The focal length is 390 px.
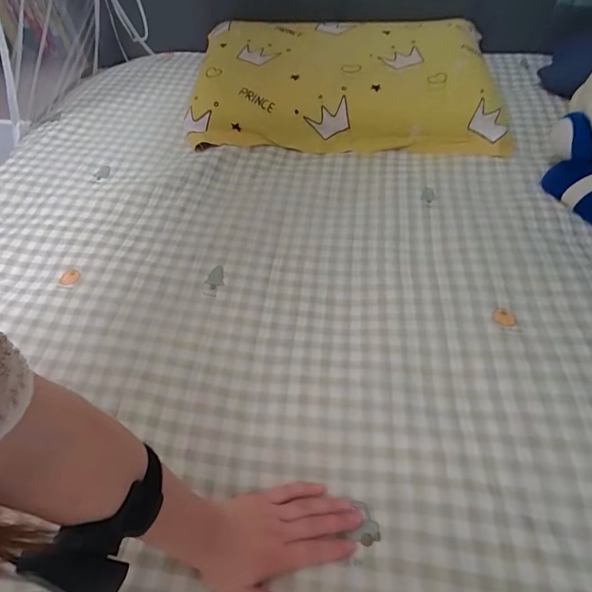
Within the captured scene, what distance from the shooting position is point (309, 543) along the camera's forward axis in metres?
0.391

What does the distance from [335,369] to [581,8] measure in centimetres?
96.9

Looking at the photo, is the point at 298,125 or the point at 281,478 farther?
the point at 298,125

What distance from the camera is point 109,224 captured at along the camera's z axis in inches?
25.29

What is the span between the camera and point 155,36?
1.066 metres

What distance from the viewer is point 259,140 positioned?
770 mm

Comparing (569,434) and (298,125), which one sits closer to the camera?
(569,434)

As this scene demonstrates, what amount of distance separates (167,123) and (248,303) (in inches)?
19.75

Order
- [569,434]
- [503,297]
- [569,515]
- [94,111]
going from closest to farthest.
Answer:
[569,515] → [569,434] → [503,297] → [94,111]

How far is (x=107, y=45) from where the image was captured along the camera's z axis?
0.980 m

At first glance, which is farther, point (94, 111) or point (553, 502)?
point (94, 111)

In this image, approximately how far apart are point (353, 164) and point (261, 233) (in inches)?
9.91

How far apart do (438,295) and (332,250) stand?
0.177 metres

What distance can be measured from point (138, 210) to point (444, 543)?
63.8 centimetres

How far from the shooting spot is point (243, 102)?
750 millimetres

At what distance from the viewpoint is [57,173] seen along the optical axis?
70.9 centimetres

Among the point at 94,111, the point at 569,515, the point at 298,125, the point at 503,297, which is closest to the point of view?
the point at 569,515

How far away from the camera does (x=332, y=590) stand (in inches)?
14.41

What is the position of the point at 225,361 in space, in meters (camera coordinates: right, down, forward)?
(-0.093, 0.085, 0.508)

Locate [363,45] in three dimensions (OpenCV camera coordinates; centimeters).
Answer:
(14.3, -53.3, 80.7)

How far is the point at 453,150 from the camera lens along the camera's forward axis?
74.5 centimetres

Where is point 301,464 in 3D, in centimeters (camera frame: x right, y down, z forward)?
(0.6, 18.8, 43.9)

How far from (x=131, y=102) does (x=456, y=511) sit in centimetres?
97.9
